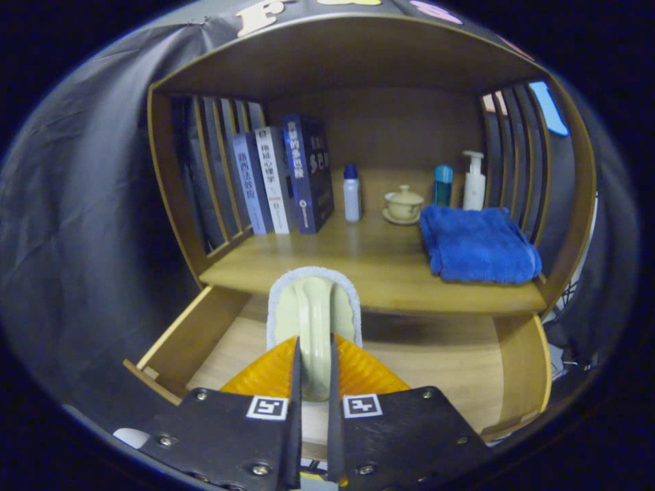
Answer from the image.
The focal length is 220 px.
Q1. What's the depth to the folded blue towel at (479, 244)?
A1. 25.9 centimeters

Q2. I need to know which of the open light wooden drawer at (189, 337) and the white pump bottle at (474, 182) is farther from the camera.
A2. The white pump bottle

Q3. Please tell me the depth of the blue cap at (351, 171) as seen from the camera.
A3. 45.0 centimeters

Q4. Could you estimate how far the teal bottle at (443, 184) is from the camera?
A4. 39.6 centimeters

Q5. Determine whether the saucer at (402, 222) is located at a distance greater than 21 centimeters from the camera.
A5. Yep

